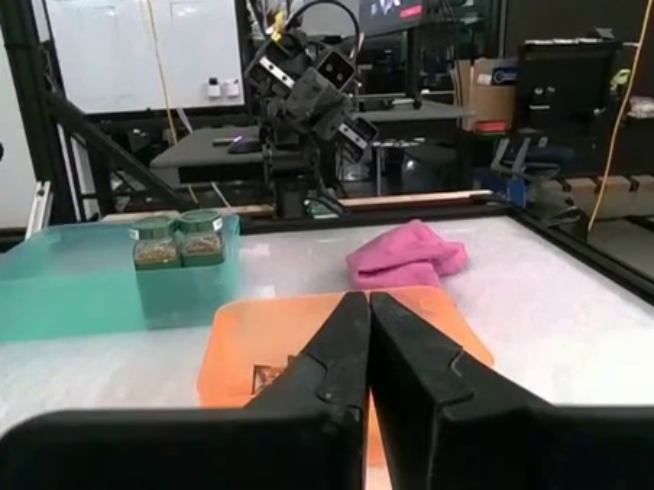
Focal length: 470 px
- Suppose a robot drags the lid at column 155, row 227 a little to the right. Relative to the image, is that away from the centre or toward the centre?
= toward the centre
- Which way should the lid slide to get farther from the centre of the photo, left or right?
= left
